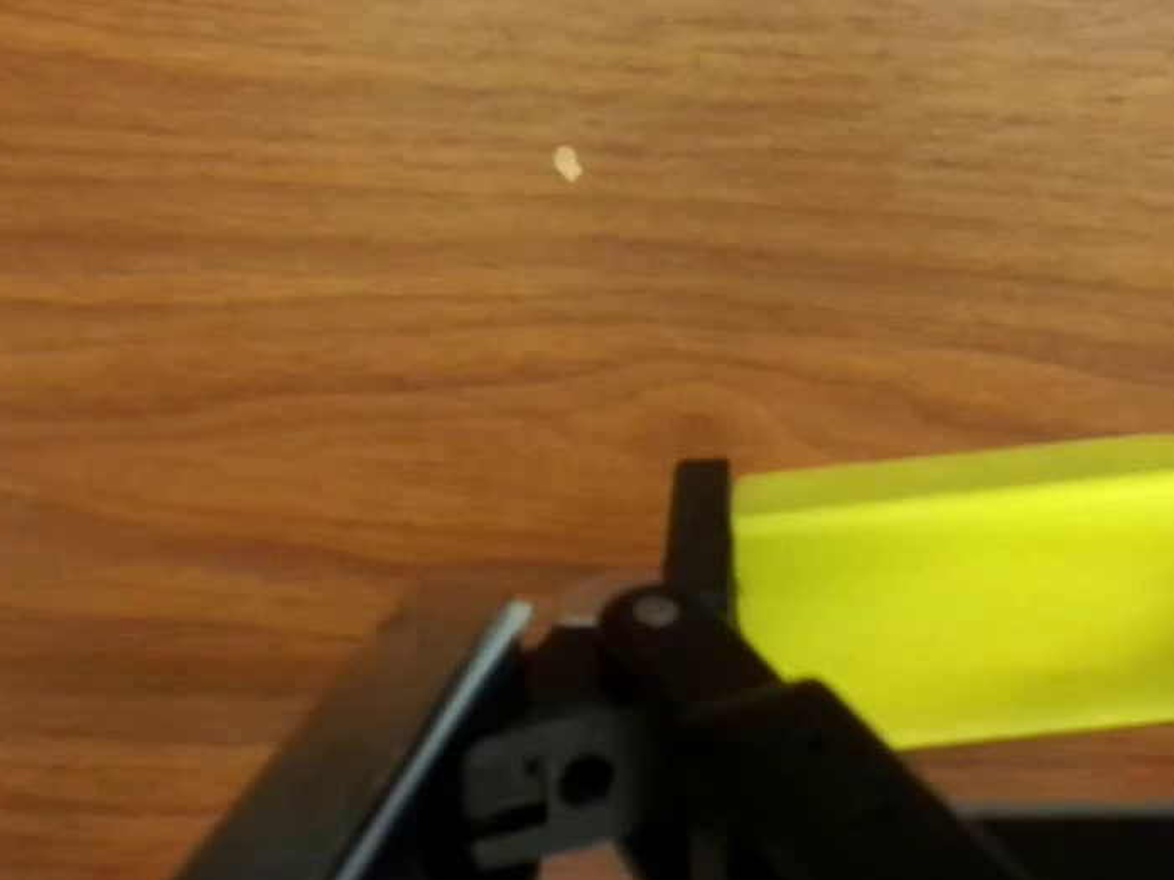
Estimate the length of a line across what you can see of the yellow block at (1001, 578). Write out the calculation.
Actual span ≈ 3.5 cm
Endpoints: (988, 451), (1018, 738)
Span in the image = sqrt((1018 - 988)^2 + (738 - 451)^2) = 289 px
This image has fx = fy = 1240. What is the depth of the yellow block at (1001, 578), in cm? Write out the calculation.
Depth = focal length * actual span / span in the image = 1240 * 3.5 / 289 = 15.0 cm
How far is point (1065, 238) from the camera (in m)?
0.219
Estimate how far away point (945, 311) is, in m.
0.219
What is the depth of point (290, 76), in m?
0.208
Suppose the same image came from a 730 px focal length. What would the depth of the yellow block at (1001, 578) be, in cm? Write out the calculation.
Depth = focal length * actual span / span in the image = 730 * 3.5 / 289 = 8.8 cm
